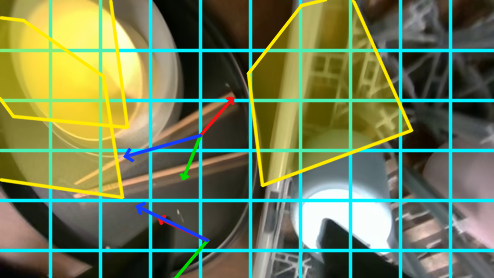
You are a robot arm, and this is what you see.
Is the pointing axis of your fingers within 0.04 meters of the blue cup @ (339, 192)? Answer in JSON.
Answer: {"estimate": false}
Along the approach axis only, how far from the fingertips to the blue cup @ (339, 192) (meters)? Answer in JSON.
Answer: {"estimate_m": 0.043}
